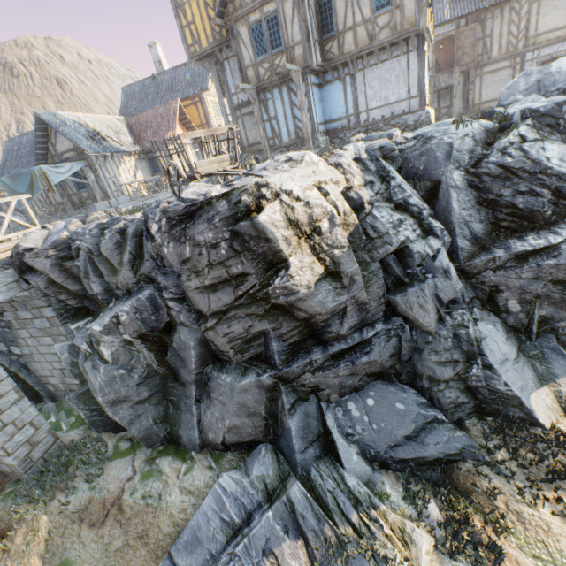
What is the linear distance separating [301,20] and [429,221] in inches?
444

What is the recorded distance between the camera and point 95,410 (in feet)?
30.7

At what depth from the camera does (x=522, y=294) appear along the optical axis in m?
8.30

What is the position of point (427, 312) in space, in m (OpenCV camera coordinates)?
(3.73, 0.76, 7.30)

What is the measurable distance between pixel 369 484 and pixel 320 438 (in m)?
1.54

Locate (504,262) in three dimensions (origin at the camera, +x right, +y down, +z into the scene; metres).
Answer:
(6.38, -0.60, 8.15)

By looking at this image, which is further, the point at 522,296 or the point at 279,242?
the point at 522,296

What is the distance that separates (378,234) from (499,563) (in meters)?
7.16

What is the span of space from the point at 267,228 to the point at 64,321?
27.0 feet

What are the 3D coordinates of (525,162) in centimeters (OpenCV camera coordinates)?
(719, -358, 838)

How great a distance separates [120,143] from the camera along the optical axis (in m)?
21.3

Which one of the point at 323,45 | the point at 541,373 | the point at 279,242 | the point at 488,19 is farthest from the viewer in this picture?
the point at 488,19

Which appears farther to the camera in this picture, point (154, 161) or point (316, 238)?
point (154, 161)

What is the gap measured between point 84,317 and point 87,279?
79.2 inches

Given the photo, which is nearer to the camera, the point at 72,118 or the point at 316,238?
the point at 316,238

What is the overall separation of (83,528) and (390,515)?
7.47m

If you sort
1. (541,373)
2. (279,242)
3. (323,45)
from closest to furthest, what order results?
(279,242) → (541,373) → (323,45)

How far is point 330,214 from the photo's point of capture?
6527 millimetres

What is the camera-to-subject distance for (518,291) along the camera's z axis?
326 inches

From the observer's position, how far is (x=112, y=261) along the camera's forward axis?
287 inches

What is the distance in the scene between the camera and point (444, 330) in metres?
7.52

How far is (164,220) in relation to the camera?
21.4 ft

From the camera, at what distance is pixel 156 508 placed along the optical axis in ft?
23.3
